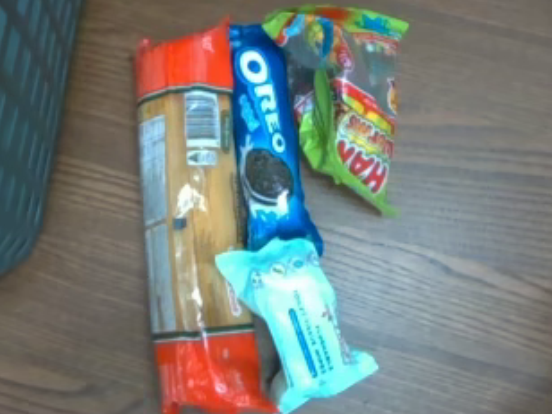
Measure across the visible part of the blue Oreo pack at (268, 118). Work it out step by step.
Real span ≈ 17.3 cm
Edge pixels: (257, 26), (284, 239)
Span in the image = √((284 - 257)² + (239 - 26)²) = 215 px
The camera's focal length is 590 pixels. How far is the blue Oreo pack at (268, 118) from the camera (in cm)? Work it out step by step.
Distance from the camera = focal length · real span / span in the image = 590 · 17.3 / 215 = 47.5 cm
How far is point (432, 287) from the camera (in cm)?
45.6
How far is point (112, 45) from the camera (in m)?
0.50
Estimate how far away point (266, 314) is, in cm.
40.2
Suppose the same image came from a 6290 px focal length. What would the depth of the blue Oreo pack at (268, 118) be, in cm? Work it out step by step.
Distance from the camera = focal length · real span / span in the image = 6290 · 17.3 / 215 = 506.1 cm
